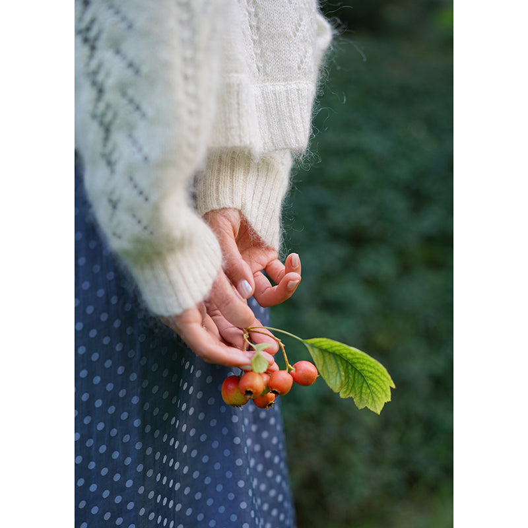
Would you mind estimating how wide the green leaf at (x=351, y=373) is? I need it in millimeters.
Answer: ~51 mm
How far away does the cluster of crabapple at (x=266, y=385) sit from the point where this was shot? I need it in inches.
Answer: ~30.6 in
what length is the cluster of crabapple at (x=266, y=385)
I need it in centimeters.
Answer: ~10.0 cm
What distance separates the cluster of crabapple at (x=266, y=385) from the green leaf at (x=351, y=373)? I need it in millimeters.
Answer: ~108 mm
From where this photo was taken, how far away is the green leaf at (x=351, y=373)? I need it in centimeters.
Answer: ~83.3 cm
